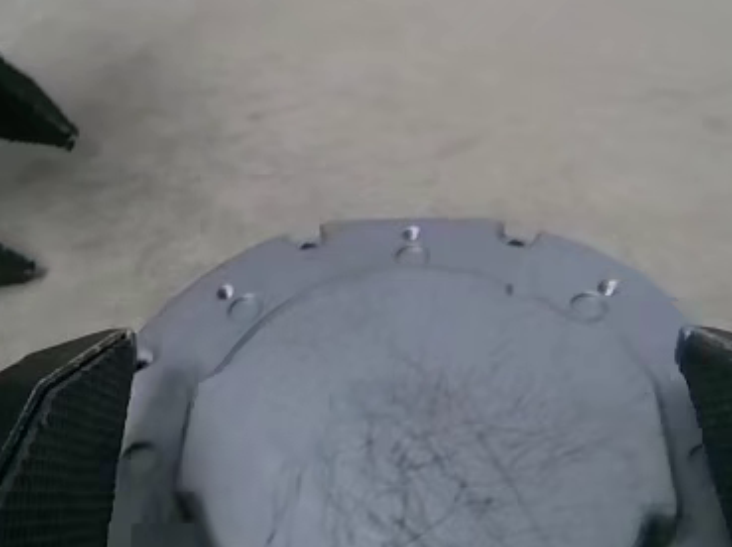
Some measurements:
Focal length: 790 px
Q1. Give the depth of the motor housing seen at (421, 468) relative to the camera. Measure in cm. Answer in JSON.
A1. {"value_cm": 9.6}

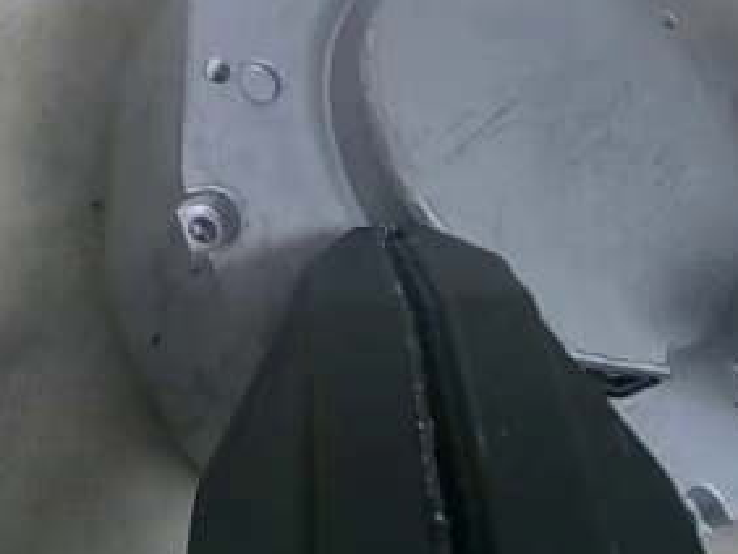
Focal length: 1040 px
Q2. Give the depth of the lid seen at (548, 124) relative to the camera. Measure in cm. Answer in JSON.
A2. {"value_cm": 12.4}

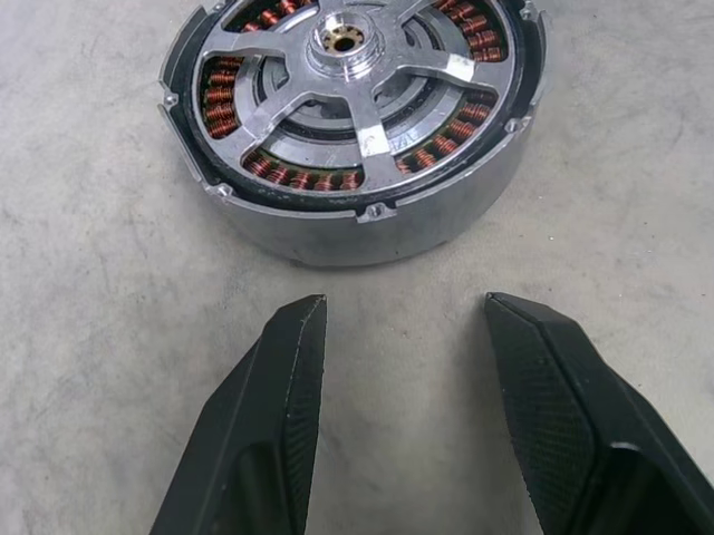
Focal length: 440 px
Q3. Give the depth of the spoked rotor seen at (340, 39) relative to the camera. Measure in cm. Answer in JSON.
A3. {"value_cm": 10.3}

